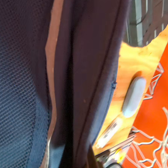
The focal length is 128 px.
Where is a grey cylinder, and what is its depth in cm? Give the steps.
Position in the image: (134, 96)
Endpoints: (125, 116), (141, 76)
Size in the image = √((141 - 125)² + (116 - 76)²) = 43 px
Actual size ≈ 16.7 cm
Depth = focal length · actual size / size in the image = 128 · 16.7 / 43 = 49.7 cm
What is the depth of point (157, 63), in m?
0.555
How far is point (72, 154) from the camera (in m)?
0.074
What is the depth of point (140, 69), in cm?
49.2
